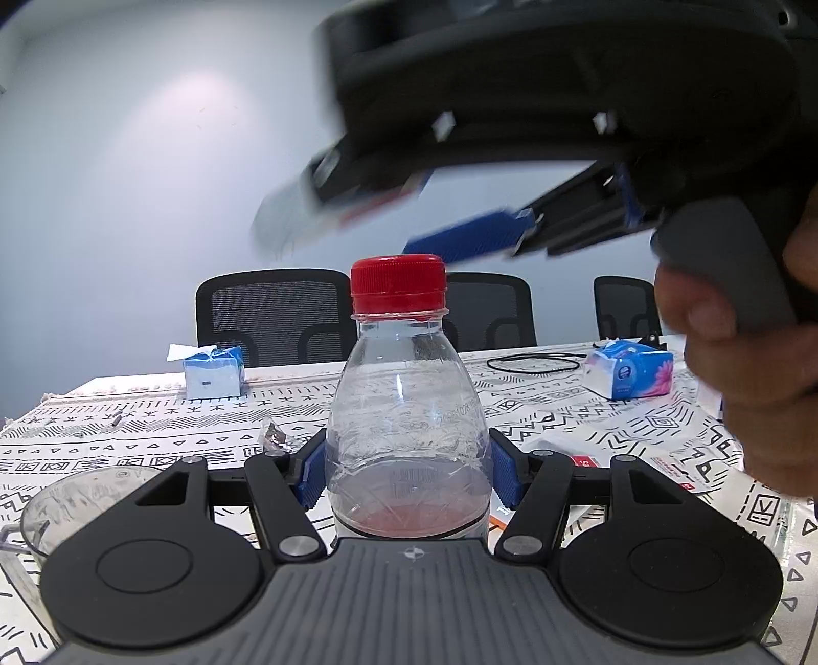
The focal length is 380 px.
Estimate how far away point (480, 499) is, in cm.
11.4
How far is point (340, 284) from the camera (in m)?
1.048
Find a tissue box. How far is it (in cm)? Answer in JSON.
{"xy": [623, 370], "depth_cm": 53.4}
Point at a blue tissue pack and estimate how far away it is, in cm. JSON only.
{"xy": [214, 375], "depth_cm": 60.1}
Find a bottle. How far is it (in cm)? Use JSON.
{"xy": [407, 433], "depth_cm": 10.7}
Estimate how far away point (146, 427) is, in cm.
44.4
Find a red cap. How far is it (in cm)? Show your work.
Position in the image: (407, 282)
Edge pixels: (351, 287), (445, 280)
Size in the image = √((445 - 351)² + (287 - 280)²) = 94 px
Physical size ≈ 3.0 cm
Depth = focal length × physical size / size in the image = 380 × 3.0 / 94 = 12.1 cm
